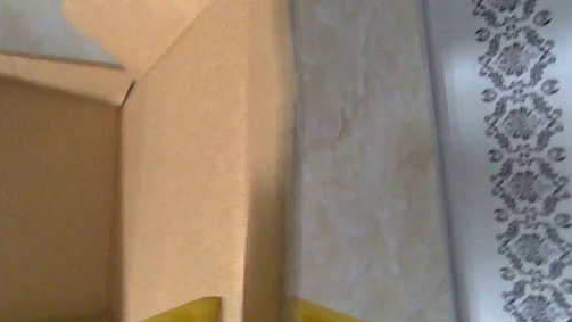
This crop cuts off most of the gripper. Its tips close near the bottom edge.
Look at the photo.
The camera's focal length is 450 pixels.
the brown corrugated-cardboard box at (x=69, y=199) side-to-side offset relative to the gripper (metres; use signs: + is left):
0.107
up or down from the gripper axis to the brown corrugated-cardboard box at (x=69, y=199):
down
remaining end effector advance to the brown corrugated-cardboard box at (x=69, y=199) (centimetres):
16.0
